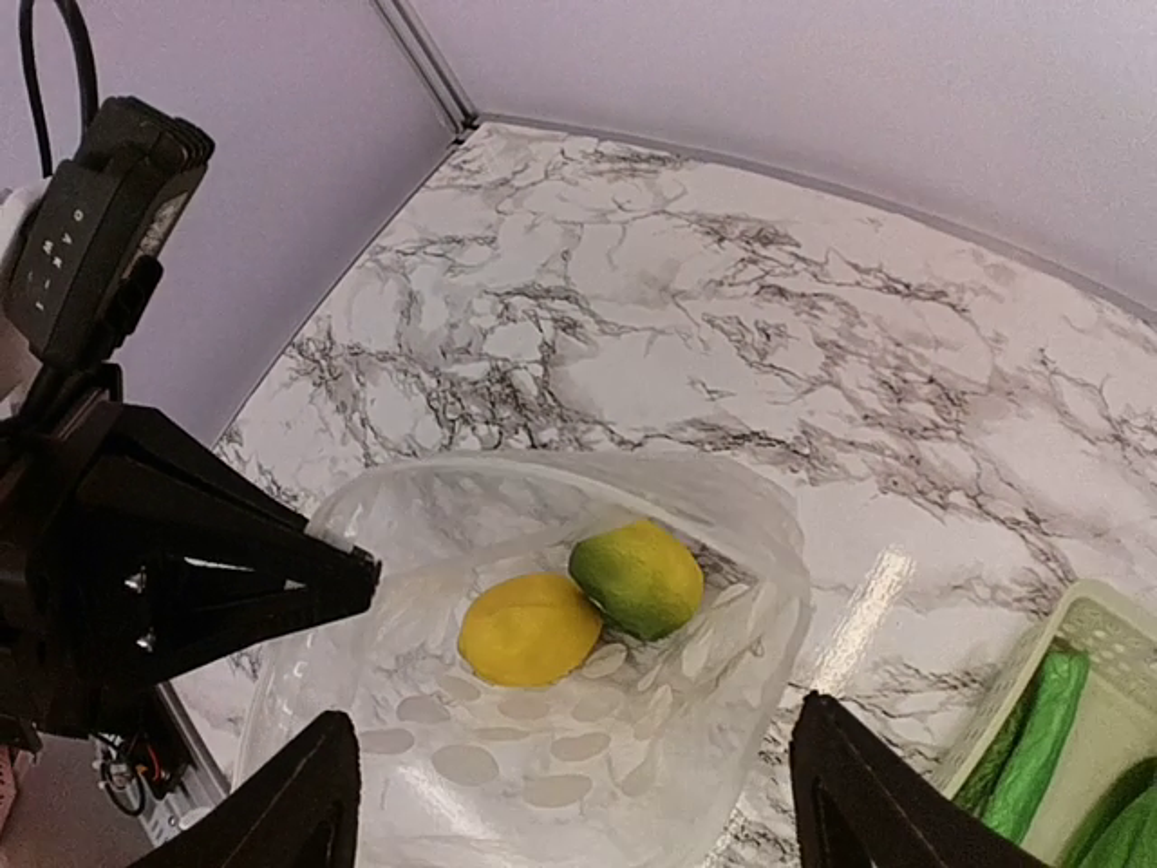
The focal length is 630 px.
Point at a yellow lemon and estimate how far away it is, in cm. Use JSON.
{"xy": [532, 628], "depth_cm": 34.1}
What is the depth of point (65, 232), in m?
0.09
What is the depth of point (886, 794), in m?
0.06
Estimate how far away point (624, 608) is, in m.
0.33
